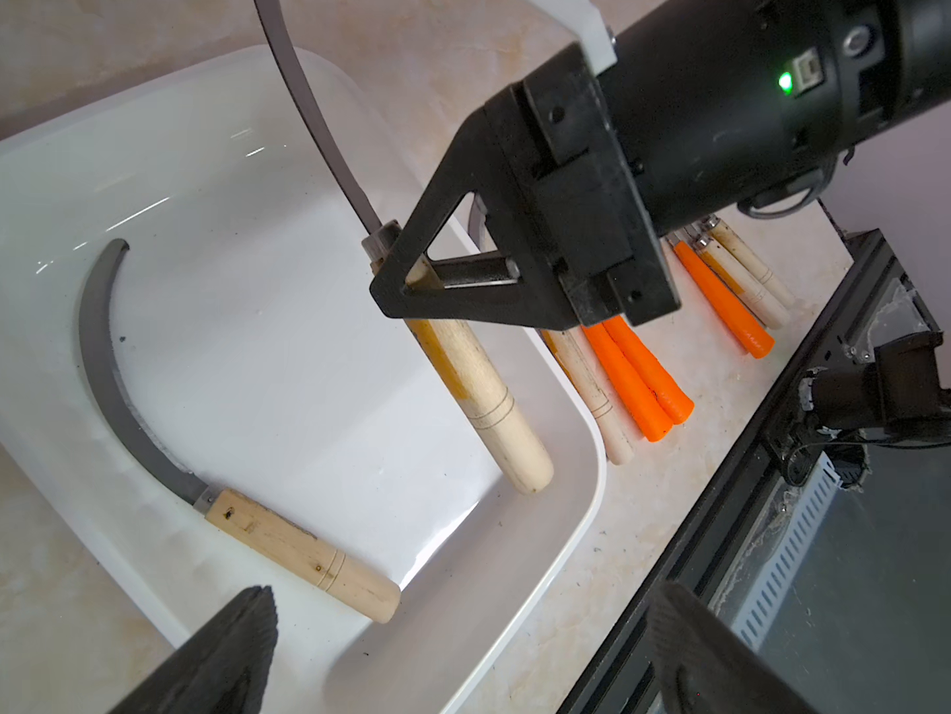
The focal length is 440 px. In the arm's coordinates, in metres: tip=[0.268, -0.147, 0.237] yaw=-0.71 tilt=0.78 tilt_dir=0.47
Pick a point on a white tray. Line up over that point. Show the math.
White tray: pixel (288, 390)
Going straight down, the gripper lands at: (341, 518)
Gap right in the image ≈ -0.040 m
Gap up in the image ≈ 0.079 m
Image right, in the arm's axes = (cos(yaw), sin(yaw)) = (cos(-0.71), sin(-0.71)) = (0.758, -0.652)
Image up, in the arm's axes = (-sin(yaw), cos(yaw)) = (0.652, 0.758)
Move = gap right · image right + gap up · image up = -0.040 · (0.758, -0.652) + 0.079 · (0.652, 0.758) = (0.021, 0.086) m
Goal = tip + move = (0.268, -0.147) + (0.021, 0.086) = (0.289, -0.061) m
Distance to move = √(0.021² + 0.086²) = 0.089 m
Lined up already (within 0.02 m)? 0.089 ≥ 0.02, so no
